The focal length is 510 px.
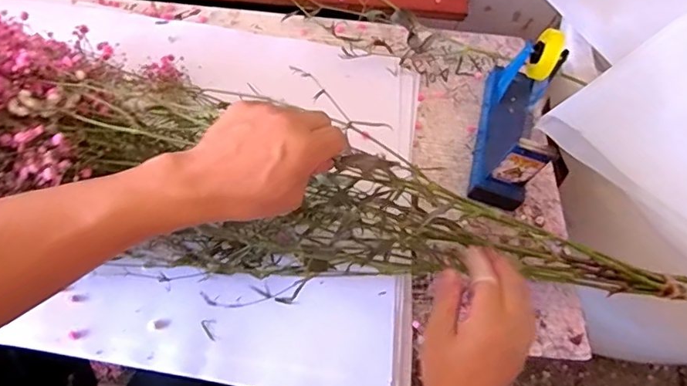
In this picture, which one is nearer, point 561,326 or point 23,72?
point 23,72

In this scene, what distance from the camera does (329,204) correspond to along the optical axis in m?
0.525

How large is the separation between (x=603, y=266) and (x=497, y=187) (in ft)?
0.448

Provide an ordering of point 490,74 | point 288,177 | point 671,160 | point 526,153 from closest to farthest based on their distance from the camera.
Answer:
1. point 288,177
2. point 526,153
3. point 671,160
4. point 490,74

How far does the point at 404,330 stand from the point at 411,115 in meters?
0.294

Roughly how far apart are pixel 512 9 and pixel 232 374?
100.0 centimetres

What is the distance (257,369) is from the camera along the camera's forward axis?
52.3 centimetres

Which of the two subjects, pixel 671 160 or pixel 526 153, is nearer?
pixel 526 153

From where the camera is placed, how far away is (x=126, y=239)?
13.12 inches

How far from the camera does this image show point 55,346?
0.491 meters

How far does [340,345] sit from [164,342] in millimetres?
187

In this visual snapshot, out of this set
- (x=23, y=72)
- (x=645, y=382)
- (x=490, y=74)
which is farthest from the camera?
(x=645, y=382)

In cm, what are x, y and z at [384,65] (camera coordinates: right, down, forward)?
(5.5, -18.2, 73.3)

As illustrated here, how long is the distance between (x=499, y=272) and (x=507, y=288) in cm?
1.9

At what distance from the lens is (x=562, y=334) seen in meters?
0.612

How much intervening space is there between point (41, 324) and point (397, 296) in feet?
1.259

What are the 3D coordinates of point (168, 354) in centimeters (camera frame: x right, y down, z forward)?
(-18.3, 16.8, 50.9)

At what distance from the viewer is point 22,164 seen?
422 mm

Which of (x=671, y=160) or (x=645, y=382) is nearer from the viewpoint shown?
(x=671, y=160)

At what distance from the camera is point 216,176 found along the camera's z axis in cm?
34.5

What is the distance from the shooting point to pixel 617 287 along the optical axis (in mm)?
591

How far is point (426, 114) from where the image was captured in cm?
72.0

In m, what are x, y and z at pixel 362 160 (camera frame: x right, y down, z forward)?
(0.014, -0.027, 0.433)
